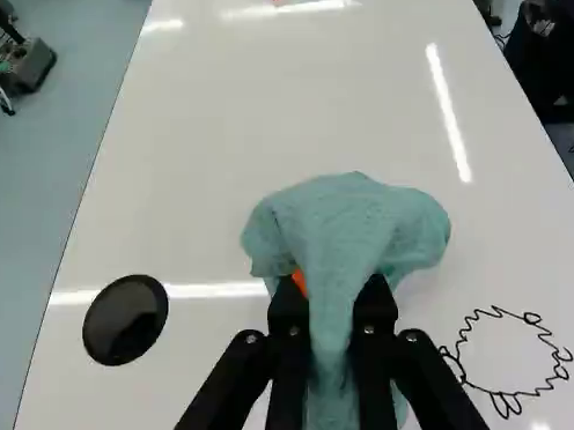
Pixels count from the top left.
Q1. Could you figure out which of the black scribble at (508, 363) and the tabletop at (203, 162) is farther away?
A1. The tabletop is deeper.

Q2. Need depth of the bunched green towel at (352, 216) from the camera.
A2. It's about 134 mm away.

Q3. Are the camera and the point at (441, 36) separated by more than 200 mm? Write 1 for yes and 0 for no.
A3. 1

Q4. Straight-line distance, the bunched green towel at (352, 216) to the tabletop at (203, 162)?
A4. About 286 mm, straight-line.

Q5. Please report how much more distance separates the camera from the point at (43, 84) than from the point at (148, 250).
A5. It's 1630 mm farther away.

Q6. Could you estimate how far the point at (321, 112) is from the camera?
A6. It's about 381 mm away.

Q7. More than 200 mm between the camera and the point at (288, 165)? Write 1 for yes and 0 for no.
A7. 1

